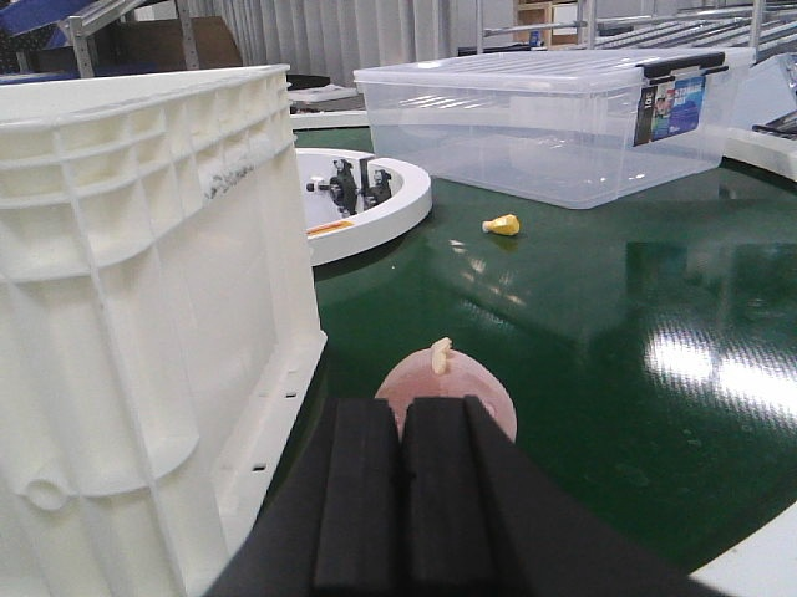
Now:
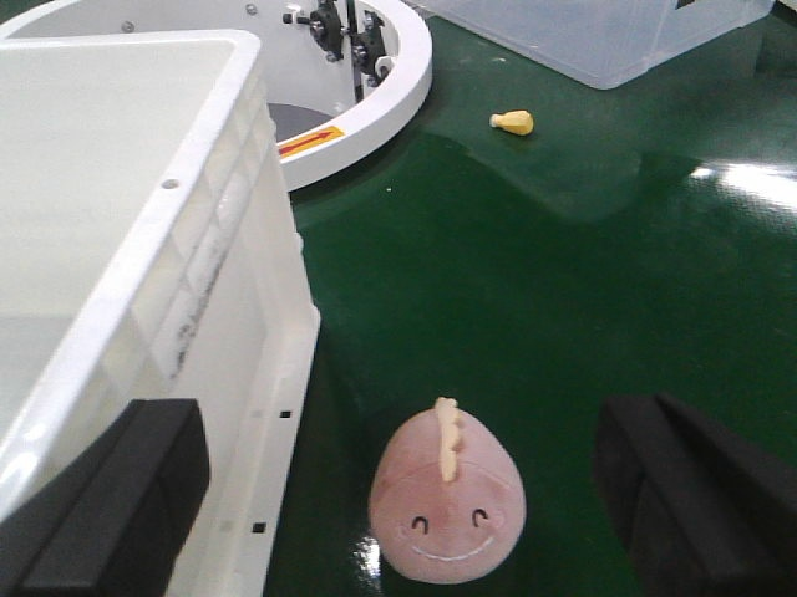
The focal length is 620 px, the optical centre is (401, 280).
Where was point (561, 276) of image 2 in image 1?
[549, 312]
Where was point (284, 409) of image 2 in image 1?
[289, 393]
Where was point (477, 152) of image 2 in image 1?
[471, 245]
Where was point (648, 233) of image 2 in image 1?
[626, 286]
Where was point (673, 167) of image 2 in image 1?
[643, 248]
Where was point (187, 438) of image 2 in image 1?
on the gripper
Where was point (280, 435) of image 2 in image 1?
[284, 409]
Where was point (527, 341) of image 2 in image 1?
[519, 351]
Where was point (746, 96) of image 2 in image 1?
[705, 208]
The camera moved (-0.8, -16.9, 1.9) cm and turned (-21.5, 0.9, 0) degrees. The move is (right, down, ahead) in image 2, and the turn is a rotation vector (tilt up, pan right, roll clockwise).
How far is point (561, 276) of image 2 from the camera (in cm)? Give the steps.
In image 1: (549, 312)
Lens distortion: small
Without the rotation = (549, 312) rotated by (21.5, -0.9, 0) degrees = (546, 72)
Parallax in y = 72 − 276 = -204 px
Pixels from centre = 72 − 280 = -208 px
Depth = (focal length × move down − pixels from centre × move ahead) / parallax = (620 × (-16.9) − (-208) × 1.9) / (-204) = (-10478 − (-395.2)) / (-204) = -10082.8 / (-204) = 49.4 cm
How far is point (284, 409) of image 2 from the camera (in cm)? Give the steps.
In image 1: (289, 393)
Lens distortion: small
Without the rotation = (289, 393) rotated by (21.5, -0.9, 0) degrees = (278, 158)
Parallax in y = 158 − 409 = -251 px
Pixels from centre = 158 − 280 = -122 px
Depth = (focal length × move down − pixels from centre × move ahead) / parallax = (620 × (-16.9) − (-122) × 1.9) / (-251) = (-10478 − (-231.8)) / (-251) = -10246.2 / (-251) = 40.8 cm
